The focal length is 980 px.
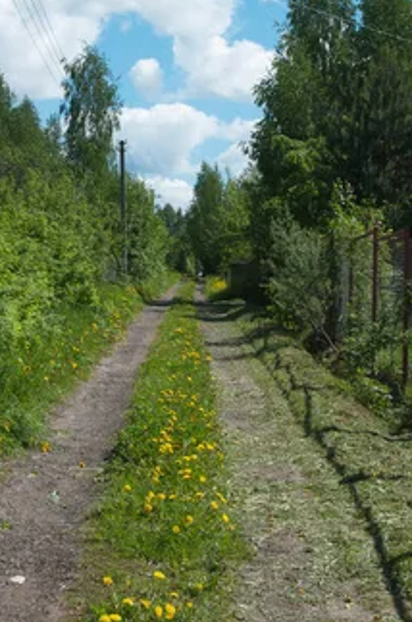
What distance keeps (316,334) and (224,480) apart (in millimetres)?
12304

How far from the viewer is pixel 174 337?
65.3 ft

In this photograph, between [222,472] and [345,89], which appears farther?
[345,89]

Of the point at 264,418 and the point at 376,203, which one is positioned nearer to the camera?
the point at 264,418

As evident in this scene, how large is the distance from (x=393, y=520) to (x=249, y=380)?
753cm

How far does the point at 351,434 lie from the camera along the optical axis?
30.3ft

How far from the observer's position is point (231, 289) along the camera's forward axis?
154ft

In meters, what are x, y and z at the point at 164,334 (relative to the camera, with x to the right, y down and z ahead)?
(-0.90, 0.49, 21.24)

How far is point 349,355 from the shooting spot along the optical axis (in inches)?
552

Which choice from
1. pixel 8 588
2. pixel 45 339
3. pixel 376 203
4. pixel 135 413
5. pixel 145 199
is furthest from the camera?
pixel 145 199

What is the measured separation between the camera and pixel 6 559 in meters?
5.63

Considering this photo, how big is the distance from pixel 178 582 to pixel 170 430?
3.50m

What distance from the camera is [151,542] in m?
5.69

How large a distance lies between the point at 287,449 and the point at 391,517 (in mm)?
2380

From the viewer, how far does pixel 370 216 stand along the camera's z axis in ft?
64.9

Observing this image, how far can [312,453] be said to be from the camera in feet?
27.7

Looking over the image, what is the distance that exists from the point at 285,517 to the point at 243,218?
42.9m

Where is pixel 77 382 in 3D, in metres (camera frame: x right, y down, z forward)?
(-1.67, 0.92, 12.87)

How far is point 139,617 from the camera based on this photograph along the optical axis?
4.53 metres

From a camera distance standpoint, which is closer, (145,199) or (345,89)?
(345,89)

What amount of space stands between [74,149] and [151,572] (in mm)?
48191

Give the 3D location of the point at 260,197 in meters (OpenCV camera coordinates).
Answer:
(1.91, -3.94, 33.78)

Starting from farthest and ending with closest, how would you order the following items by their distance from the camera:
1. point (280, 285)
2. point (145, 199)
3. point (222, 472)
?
point (145, 199) → point (280, 285) → point (222, 472)
